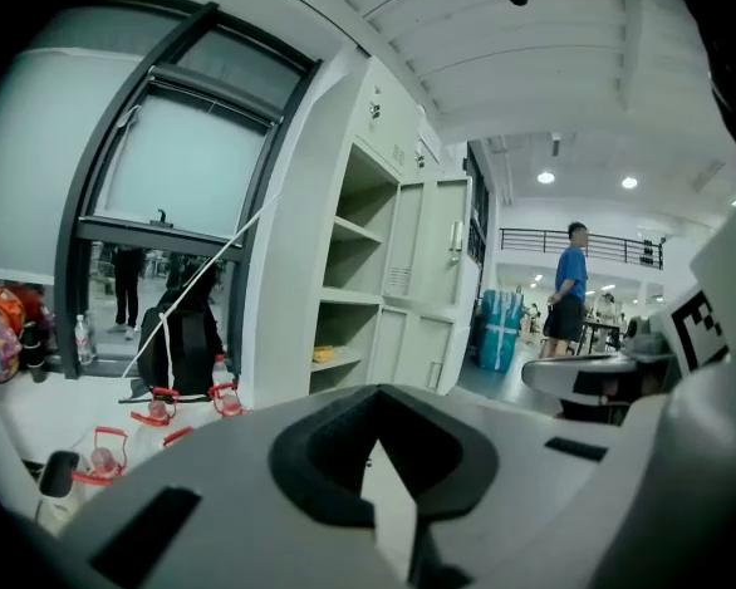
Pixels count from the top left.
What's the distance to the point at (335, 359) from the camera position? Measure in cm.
Approximately 61 cm.
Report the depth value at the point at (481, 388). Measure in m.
I'd estimate 1.35 m.
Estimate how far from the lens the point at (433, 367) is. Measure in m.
It's 0.58 m away.
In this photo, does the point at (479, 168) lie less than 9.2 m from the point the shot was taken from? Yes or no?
Yes
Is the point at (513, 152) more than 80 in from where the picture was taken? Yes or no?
Yes
